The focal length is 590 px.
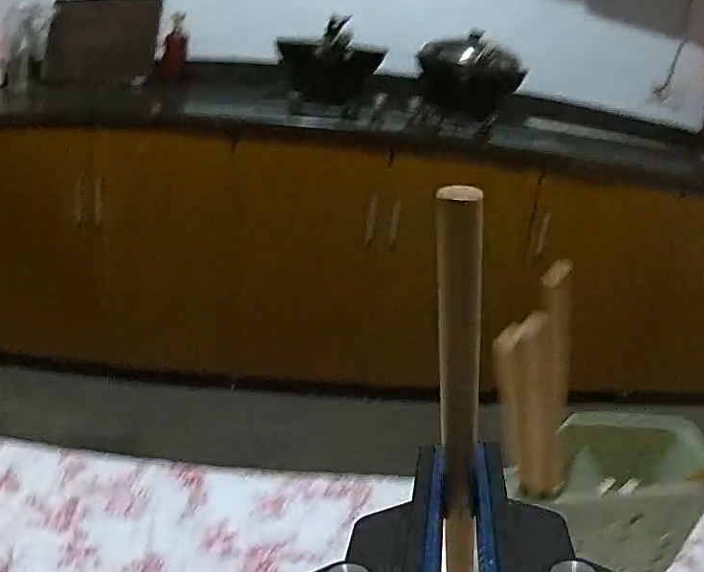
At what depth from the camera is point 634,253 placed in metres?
1.477

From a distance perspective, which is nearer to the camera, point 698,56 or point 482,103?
point 482,103

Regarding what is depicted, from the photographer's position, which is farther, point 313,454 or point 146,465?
point 313,454

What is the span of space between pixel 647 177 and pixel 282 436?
46.03 inches

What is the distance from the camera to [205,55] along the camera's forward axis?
1.808 metres

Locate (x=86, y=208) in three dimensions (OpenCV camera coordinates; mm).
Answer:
(-692, -203, 1412)

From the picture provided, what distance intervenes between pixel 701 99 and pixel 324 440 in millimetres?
1781

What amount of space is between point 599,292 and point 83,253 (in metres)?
1.399

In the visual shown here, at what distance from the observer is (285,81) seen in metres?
1.847

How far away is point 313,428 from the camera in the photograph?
59.95 inches

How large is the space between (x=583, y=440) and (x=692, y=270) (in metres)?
1.449

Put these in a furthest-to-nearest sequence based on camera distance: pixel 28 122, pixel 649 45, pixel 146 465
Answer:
pixel 649 45 → pixel 28 122 → pixel 146 465

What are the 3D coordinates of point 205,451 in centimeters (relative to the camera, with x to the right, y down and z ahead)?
(-37.2, 39.7, 139.0)

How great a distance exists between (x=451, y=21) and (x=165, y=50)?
925mm

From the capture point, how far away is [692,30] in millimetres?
1743

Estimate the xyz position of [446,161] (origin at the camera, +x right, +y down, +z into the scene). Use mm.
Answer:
(221, -302, 1388)

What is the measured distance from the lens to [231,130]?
53.26 inches

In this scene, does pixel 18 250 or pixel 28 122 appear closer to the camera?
pixel 28 122

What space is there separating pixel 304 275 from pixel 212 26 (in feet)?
3.061

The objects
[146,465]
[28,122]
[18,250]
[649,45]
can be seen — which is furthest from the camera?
[649,45]

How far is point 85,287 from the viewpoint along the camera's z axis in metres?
1.499

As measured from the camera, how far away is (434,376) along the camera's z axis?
1.614m

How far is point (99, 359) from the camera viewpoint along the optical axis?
5.200 ft
